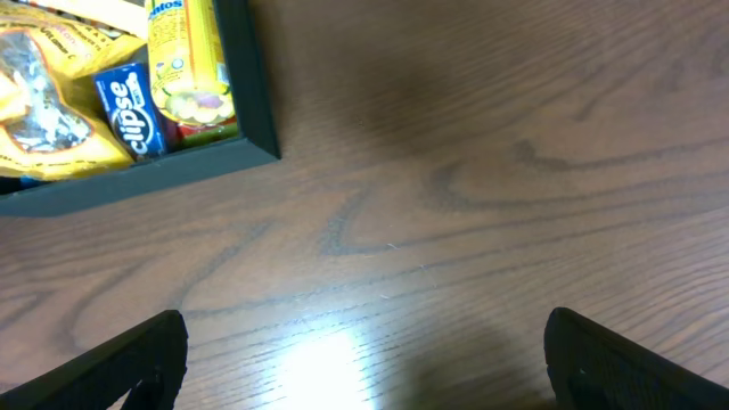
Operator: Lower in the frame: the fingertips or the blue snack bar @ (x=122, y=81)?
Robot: the fingertips
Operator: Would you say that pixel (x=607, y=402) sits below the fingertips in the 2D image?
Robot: yes
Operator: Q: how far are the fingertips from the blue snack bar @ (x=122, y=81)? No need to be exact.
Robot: 26 centimeters
